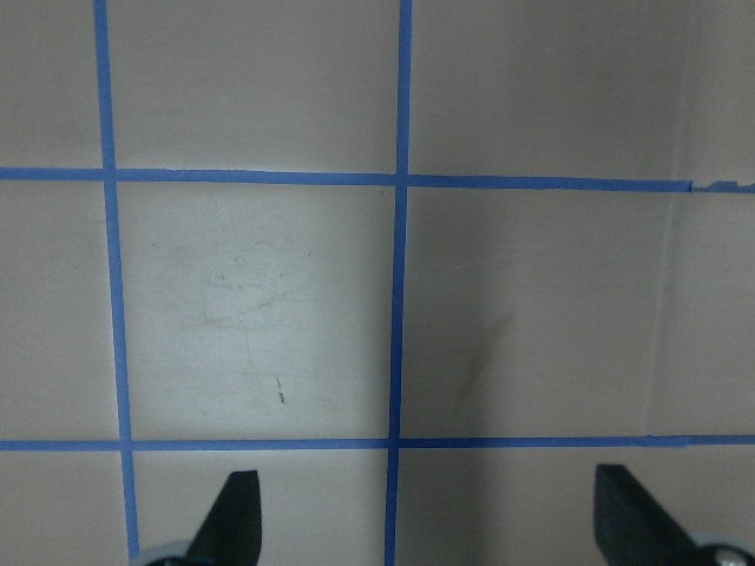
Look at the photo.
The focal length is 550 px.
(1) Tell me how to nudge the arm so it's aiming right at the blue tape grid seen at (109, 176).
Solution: left by 23.9 cm, up by 11.4 cm
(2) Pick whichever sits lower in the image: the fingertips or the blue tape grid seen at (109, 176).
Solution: the fingertips
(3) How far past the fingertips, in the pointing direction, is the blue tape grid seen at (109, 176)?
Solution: 30.5 cm
